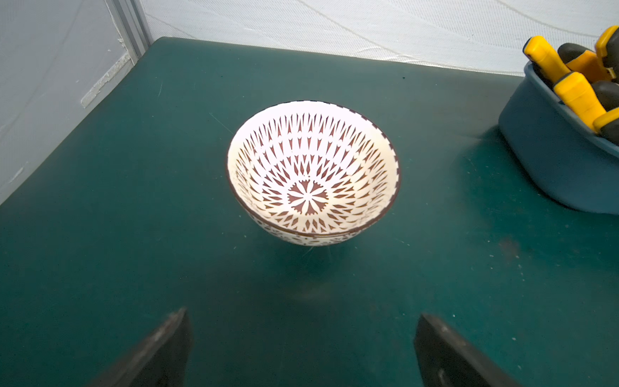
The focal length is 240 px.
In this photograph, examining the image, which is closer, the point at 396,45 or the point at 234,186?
the point at 234,186

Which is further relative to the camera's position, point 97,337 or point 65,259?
point 65,259

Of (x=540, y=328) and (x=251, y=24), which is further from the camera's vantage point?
(x=251, y=24)

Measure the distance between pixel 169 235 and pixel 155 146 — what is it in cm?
10.1

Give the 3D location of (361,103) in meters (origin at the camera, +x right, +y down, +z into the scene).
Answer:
(0.064, -0.106, 0.301)

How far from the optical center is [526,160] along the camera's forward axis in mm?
243

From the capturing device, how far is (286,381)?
0.439 ft

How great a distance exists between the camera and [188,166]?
21.8 centimetres

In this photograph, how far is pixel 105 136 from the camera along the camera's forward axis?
234 mm

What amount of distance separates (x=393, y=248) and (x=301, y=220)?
0.075 meters

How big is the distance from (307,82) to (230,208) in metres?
0.206

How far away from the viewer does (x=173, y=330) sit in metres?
0.083

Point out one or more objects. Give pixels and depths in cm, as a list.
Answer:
- white patterned bowl (313, 172): 20.5 cm
- box (556, 160): 21.5 cm

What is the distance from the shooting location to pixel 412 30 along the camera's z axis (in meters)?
0.341

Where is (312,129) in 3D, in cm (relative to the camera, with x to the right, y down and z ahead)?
(0.2, -5.0, 20.0)

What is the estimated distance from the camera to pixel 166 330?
8.0 cm

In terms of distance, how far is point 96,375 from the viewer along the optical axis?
5.02 inches

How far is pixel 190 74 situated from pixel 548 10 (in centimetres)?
48.2
